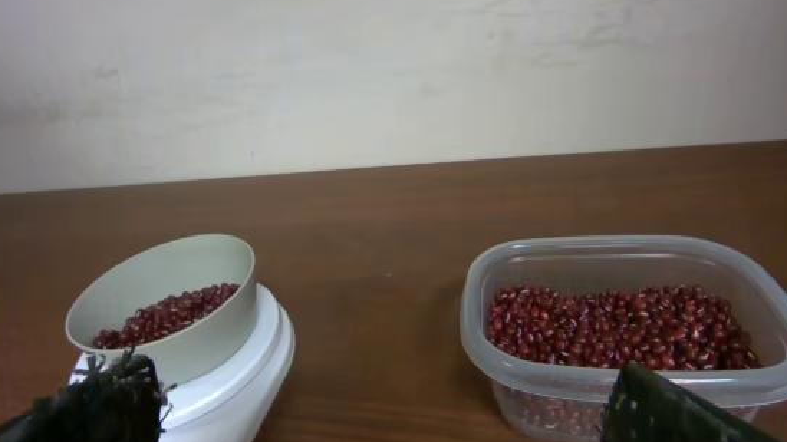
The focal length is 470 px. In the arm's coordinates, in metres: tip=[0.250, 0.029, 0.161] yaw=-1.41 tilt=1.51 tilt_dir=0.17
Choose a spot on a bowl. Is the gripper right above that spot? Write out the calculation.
Bowl: at (200, 261)
Going straight down, the gripper lands: below the image
Error right in the image ≈ -0.166 m
Error up in the image ≈ 0.232 m
Image right, in the arm's axes = (cos(yaw), sin(yaw)) = (cos(-1.41), sin(-1.41)) = (0.160, -0.987)
Image up, in the arm's axes = (-sin(yaw), cos(yaw)) = (0.987, 0.160)
Move = error right * image right + error up * image up = -0.166 * (0.160, -0.987) + 0.232 * (0.987, 0.160) = (0.202, 0.201) m
Goal = tip + move = (0.250, 0.029) + (0.202, 0.201) = (0.452, 0.230) m
Length of the move = sqrt(0.202^2 + 0.201^2) = 0.285 m
Lined up (within 0.02 m)? 0.285 >= 0.02, so no
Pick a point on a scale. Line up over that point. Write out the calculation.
Scale: at (219, 402)
Going straight down, the gripper lands: below the image
Error right in the image ≈ -0.129 m
Error up in the image ≈ 0.127 m
Image right, in the arm's axes = (cos(yaw), sin(yaw)) = (cos(-1.41), sin(-1.41)) = (0.160, -0.987)
Image up, in the arm's axes = (-sin(yaw), cos(yaw)) = (0.987, 0.160)
Move = error right * image right + error up * image up = -0.129 * (0.160, -0.987) + 0.127 * (0.987, 0.160) = (0.105, 0.148) m
Goal = tip + move = (0.250, 0.029) + (0.105, 0.148) = (0.355, 0.177) m
Length of the move = sqrt(0.105^2 + 0.148^2) = 0.181 m
Already lined up (within 0.02 m)? 0.181 >= 0.02, so no
